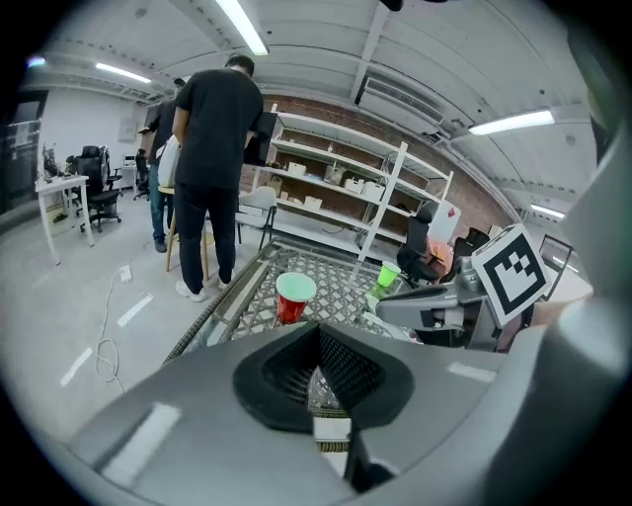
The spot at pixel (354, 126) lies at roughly 220.2 cm from the camera.
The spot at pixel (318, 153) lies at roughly 191.9 cm from the camera.
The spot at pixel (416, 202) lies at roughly 256.4 cm from the camera.
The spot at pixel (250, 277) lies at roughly 38.2 cm from the camera.
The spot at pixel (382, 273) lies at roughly 52.1 cm from the camera.
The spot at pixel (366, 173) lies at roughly 232.0 cm from the camera.
